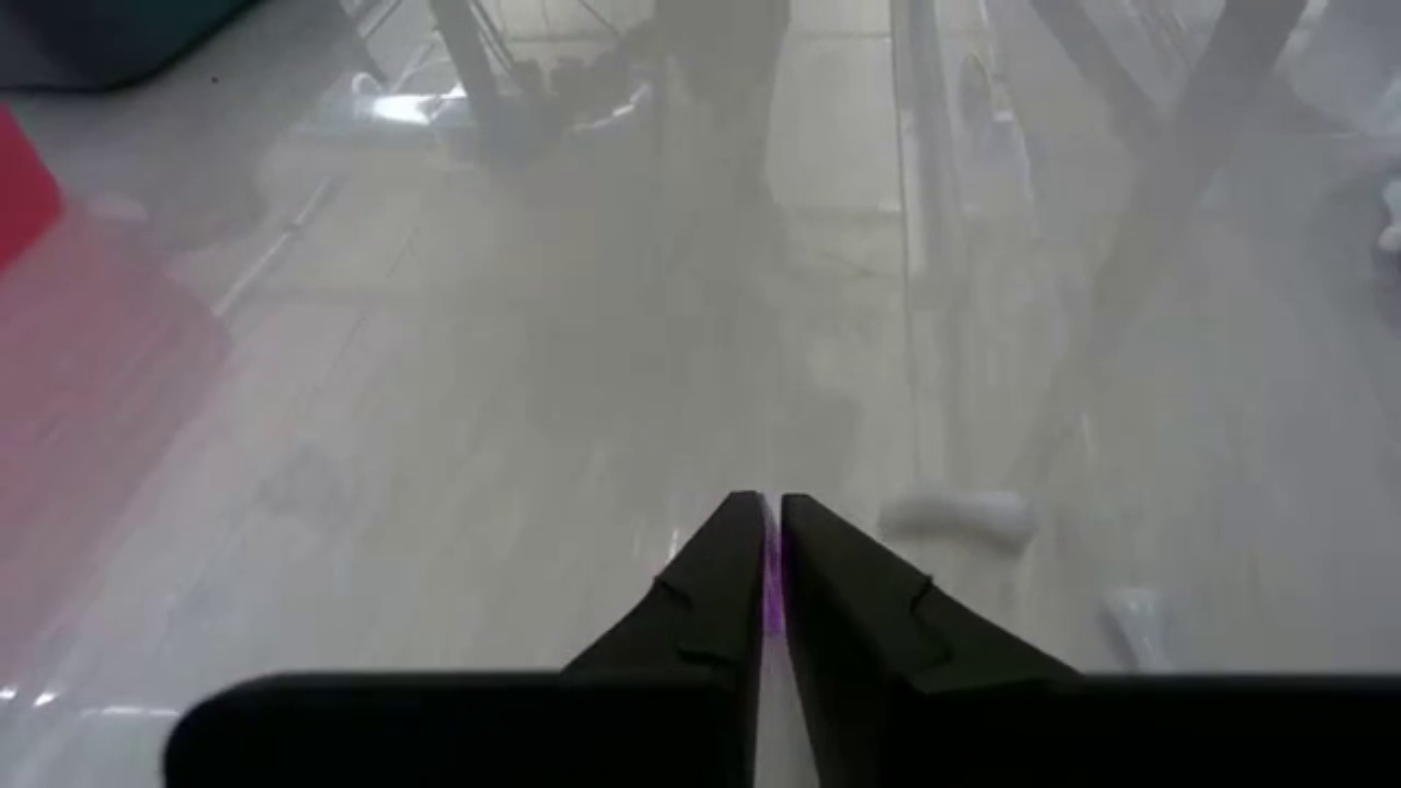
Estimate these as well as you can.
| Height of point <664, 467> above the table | 0.0 centimeters |
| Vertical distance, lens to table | 11.0 centimeters |
